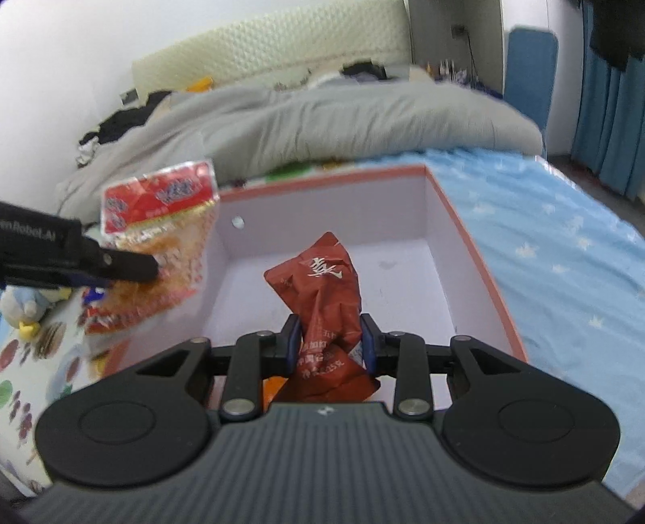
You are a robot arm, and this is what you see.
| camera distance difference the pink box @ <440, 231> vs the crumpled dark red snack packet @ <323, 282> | 183 millimeters |
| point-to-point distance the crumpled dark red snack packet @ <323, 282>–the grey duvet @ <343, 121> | 572 millimeters |
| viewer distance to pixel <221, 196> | 386 millimeters |
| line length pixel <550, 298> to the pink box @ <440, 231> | 170 millimeters |
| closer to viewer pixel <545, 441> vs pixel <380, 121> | Pixel <545, 441> |
